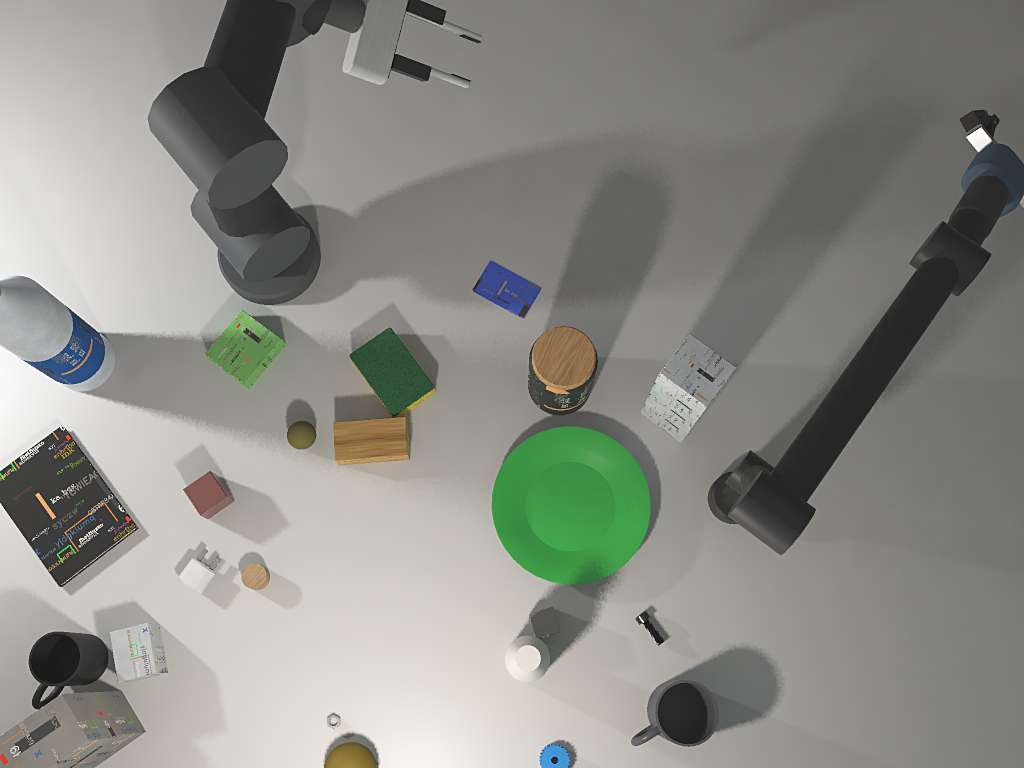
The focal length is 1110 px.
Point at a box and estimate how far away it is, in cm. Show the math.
Position in the image: (245, 349)
Endpoints: (226, 371), (264, 326)
Apparent size = √((264 − 226)² + (371 − 326)²) = 59 px
Actual size ≈ 8.1 cm
Depth = focal length × actual size ÷ apparent size = 1110 × 8.1 ÷ 59 = 152.4 cm
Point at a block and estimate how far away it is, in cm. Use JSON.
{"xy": [208, 495], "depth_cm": 148.1}
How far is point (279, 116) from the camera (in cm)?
166.7
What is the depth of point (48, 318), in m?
1.35
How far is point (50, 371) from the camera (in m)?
1.46
